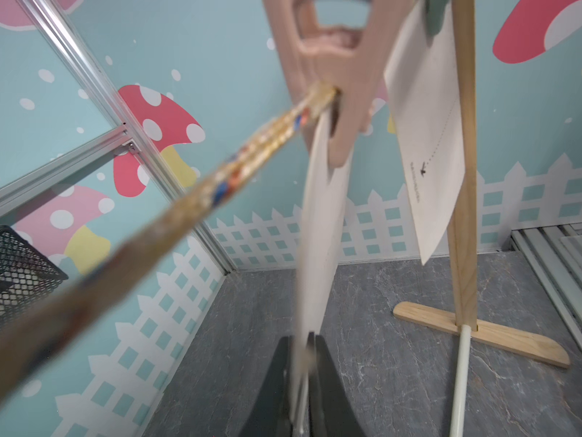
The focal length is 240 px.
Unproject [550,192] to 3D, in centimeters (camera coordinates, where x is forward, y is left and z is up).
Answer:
(41.4, -46.1, 4.4)

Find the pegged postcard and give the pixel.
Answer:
(321, 227)

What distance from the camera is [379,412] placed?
1.185 feet

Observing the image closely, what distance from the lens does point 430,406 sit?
1.125ft

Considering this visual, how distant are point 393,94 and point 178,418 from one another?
60.6 centimetres

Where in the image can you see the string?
(211, 184)

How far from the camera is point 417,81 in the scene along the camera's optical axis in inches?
4.68

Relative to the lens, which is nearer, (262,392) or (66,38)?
(262,392)

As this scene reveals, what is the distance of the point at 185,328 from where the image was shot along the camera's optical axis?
64.4 cm

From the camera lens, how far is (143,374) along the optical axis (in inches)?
21.40

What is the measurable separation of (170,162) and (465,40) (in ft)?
1.985

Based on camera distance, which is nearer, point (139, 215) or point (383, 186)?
point (383, 186)

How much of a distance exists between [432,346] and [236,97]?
1.737 ft

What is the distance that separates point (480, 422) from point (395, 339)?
138 millimetres

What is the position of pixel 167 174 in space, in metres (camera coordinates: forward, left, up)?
(0.607, 0.301, 0.102)

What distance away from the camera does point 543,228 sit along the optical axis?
45.6 centimetres

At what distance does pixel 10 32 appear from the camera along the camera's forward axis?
416 millimetres

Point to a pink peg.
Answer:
(339, 94)

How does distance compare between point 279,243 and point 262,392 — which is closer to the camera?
point 262,392

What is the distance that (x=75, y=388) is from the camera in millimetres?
443
